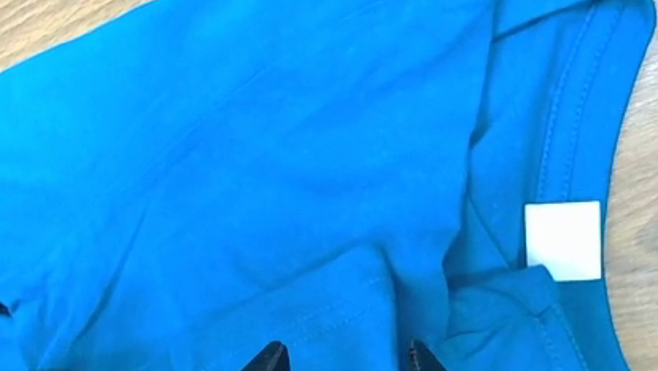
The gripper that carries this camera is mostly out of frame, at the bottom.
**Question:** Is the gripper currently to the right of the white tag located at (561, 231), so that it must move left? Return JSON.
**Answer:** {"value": false}

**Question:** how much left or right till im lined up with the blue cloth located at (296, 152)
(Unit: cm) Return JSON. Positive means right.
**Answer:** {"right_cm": -1.9}

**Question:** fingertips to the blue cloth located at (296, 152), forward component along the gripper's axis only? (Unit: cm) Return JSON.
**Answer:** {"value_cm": 9.2}

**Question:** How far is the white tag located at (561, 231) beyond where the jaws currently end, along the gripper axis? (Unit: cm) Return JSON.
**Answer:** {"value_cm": 5.9}

